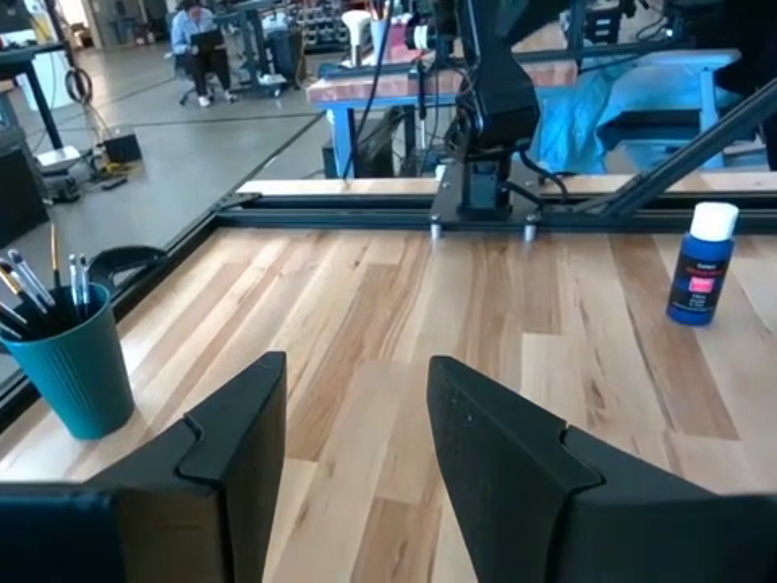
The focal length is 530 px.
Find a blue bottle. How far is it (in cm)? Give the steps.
Location: (706, 250)
Endpoints: (688, 325), (718, 202)
Span in the image = √((718 - 688)² + (325 - 202)²) = 127 px
Real span ≈ 10.3 cm
Distance = focal length · real span / span in the image = 530 · 10.3 / 127 = 43.0 cm
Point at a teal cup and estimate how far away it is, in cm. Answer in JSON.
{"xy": [73, 365], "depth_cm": 37.6}
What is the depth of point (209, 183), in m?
3.56
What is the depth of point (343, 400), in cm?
42.1
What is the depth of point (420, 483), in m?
0.34
